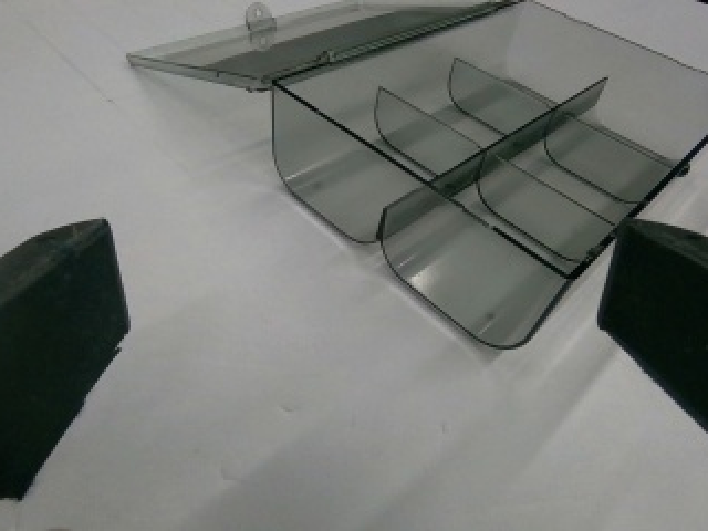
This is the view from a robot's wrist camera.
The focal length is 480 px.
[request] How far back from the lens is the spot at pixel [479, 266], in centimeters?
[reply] Roughly 14.9 centimeters.
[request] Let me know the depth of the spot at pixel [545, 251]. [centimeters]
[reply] I'd estimate 19.9 centimeters.
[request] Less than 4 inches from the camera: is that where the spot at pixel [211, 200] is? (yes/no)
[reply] no
